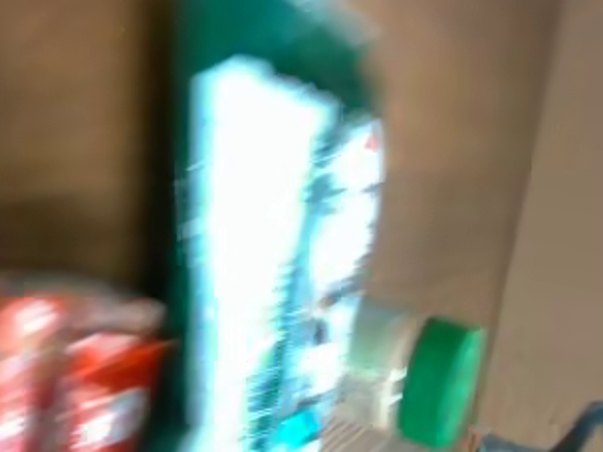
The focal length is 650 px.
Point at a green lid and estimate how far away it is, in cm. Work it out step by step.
Position in the image: (443, 371)
Edge pixels: (425, 444), (454, 324)
Span in pixels = sqrt((454 - 425)^2 + (444 - 324)^2) = 123 px
Physical span ≈ 5.9 cm
Distance = focal length * physical span / span in pixels = 650 * 5.9 / 123 = 31.2 cm
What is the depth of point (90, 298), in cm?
16.2
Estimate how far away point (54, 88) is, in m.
0.171
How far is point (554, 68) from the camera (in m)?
0.782
